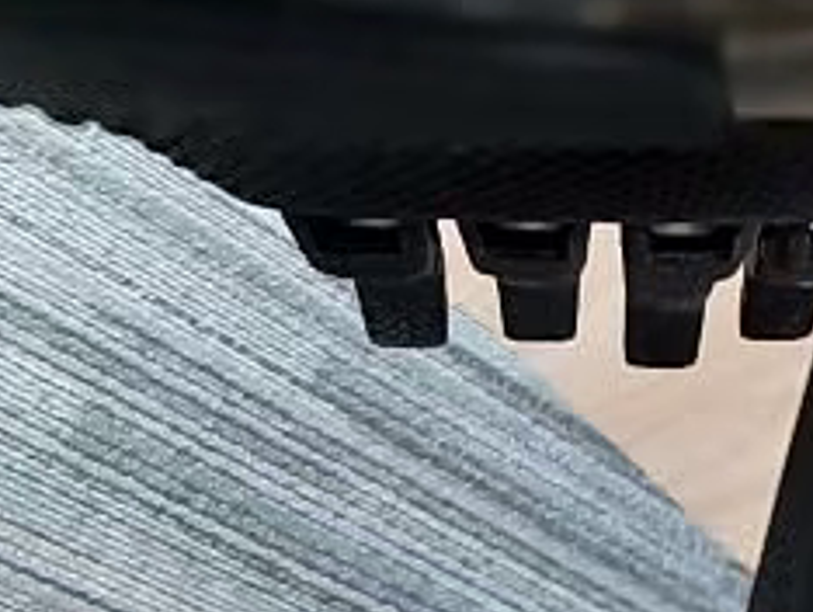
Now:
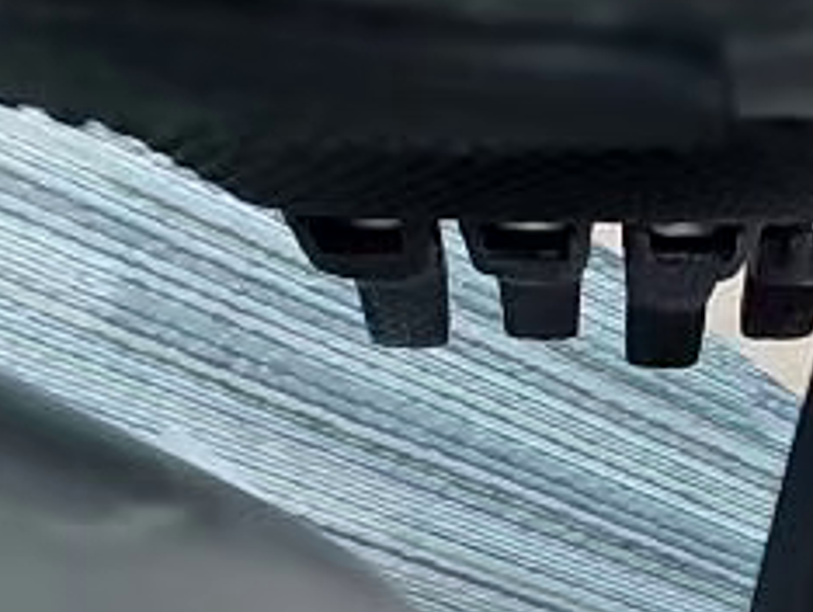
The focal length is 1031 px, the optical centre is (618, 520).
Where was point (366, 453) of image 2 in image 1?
[319, 603]
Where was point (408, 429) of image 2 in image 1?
[366, 582]
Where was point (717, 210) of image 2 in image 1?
on the gripper
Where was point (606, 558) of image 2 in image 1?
out of view
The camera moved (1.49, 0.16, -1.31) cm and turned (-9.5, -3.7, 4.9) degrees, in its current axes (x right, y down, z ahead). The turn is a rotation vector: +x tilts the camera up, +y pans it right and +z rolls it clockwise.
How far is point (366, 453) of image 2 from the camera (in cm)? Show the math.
In image 1: (319, 603)
Lens distortion: small
Without the rotation = (319, 603) rotated by (9.5, 3.7, -4.9) degrees = (391, 454)
Disparity in x = 391 − 366 = 25 px
Pixels from centre = 391 − 618 = -227 px
Depth = (focal length × move right − pixels from centre × move ahead) ÷ disparity = (1031 × 1.49 − (-227) × (-1.31)) ÷ 25 = (1536.19 − 297.37) ÷ 25 = 1238.82 ÷ 25 = 49.6 cm
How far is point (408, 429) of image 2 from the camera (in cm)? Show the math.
In image 1: (366, 582)
Lens distortion: small
Without the rotation = (366, 582) rotated by (9.5, 3.7, -4.9) degrees = (434, 429)
Disparity in x = 434 − 408 = 26 px
Pixels from centre = 434 − 618 = -184 px
Depth = (focal length × move right − pixels from centre × move ahead) ÷ disparity = (1031 × 1.49 − (-184) × (-1.31)) ÷ 26 = (1536.19 − 241.04) ÷ 26 = 1295.15 ÷ 26 = 49.8 cm
